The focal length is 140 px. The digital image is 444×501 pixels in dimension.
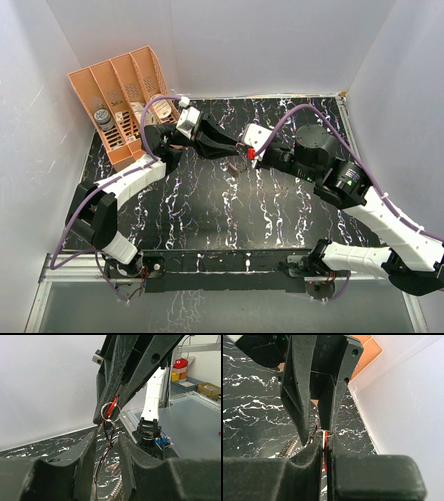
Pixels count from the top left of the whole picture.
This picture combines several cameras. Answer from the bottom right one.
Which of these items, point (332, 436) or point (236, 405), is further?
point (236, 405)

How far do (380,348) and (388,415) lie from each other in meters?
0.33

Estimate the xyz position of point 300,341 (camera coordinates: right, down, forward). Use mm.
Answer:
(-31, -73, 126)

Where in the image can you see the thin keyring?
(330, 433)

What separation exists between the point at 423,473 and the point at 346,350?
71.2 centimetres

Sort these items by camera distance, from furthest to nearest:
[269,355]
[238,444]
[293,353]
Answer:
[238,444] > [269,355] > [293,353]

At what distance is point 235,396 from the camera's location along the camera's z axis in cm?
47.1

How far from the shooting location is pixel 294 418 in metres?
0.17

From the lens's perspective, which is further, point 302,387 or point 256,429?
point 256,429

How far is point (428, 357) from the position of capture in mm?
547

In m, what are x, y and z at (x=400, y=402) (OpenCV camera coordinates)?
(0.322, -0.083, 0.658)

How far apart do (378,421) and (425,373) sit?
311mm

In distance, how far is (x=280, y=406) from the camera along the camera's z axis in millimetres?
550

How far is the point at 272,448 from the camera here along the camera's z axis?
0.47 m

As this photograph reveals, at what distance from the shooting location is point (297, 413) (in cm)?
17.3

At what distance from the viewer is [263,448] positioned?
458 mm

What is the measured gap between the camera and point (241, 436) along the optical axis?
43.6 cm

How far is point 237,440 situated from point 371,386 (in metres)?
0.66
